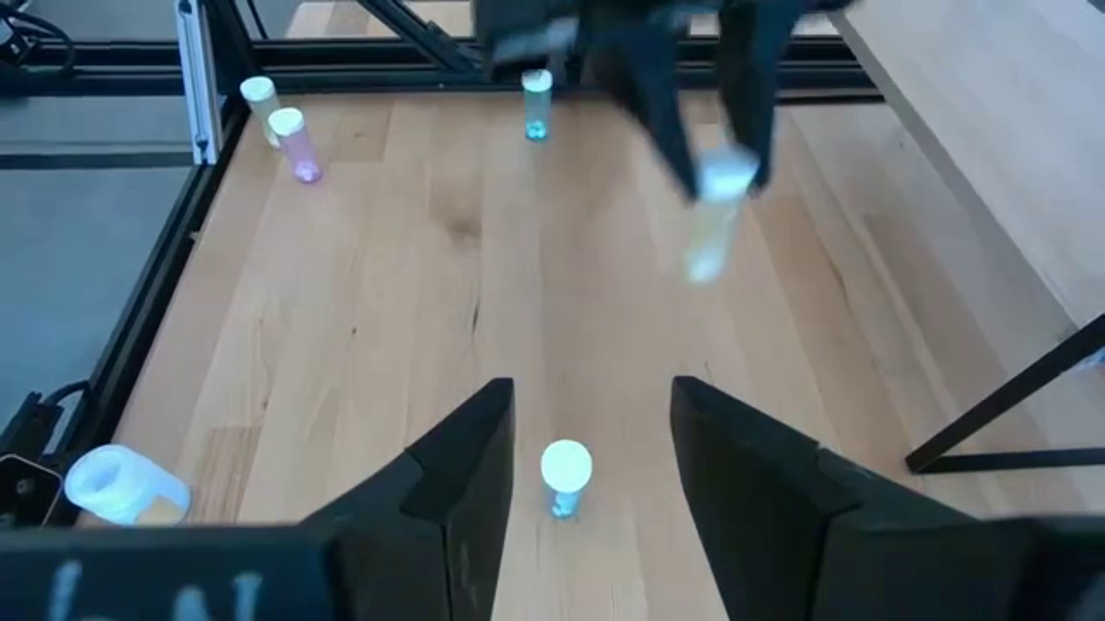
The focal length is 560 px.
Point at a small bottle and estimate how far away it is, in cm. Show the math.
Position in the image: (565, 470)
Endpoints: (543, 479), (589, 479)
Span in pixels = 589 - 543 = 46 px
Actual span ≈ 2.4 cm
Depth = focal length · actual span / span in pixels = 560 · 2.4 / 46 = 29.2 cm
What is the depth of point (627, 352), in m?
0.403
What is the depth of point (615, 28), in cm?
21.8
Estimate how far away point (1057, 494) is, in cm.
34.7
